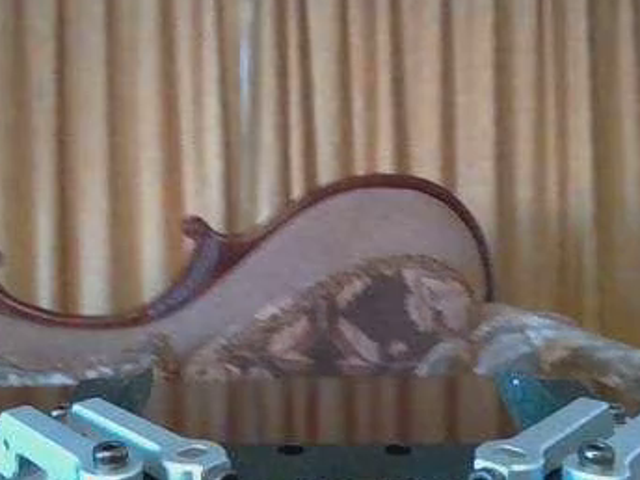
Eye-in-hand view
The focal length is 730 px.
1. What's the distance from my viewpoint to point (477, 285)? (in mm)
1976 mm
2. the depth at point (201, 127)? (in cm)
243 cm
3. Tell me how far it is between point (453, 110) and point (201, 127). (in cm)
88 cm
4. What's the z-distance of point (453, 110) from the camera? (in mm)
2568 mm
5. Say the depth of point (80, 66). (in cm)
241 cm
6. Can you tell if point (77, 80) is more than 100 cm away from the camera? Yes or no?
yes
